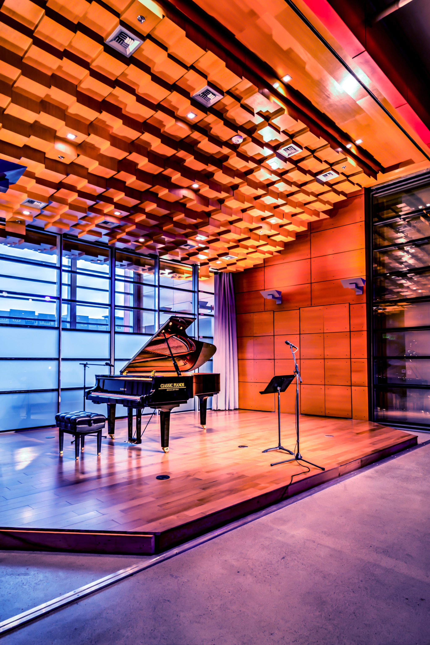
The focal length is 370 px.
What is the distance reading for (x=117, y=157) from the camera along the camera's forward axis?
4.65m

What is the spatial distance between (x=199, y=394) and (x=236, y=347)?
3629mm

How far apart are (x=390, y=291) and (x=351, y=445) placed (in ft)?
10.8

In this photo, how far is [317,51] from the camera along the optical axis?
3.72 m

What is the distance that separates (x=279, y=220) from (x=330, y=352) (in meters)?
2.79

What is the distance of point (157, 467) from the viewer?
391cm

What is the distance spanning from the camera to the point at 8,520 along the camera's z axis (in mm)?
2594

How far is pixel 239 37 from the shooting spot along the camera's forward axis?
357 cm

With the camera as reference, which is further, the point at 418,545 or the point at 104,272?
the point at 104,272

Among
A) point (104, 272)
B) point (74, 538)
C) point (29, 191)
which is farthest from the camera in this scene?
point (104, 272)

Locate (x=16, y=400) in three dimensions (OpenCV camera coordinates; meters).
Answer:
(-3.40, 1.34, 6.37)

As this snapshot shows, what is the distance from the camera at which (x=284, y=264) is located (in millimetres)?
8477

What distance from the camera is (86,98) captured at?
12.2ft

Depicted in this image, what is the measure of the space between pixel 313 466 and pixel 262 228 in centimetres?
449

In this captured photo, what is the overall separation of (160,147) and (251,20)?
1639 millimetres

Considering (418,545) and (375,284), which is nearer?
(418,545)

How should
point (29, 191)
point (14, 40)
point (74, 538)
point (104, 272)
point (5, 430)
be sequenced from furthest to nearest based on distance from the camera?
point (104, 272)
point (5, 430)
point (29, 191)
point (14, 40)
point (74, 538)

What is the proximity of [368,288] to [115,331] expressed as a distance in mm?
4993

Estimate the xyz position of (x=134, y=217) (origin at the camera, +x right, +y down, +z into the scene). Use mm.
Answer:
(-1332, -1744, 6160)

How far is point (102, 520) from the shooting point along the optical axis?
2572 millimetres

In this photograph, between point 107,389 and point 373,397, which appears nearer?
point 107,389

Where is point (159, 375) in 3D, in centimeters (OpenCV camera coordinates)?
(-73, 70, 487)

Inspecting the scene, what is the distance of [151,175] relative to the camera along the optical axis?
5.16 metres
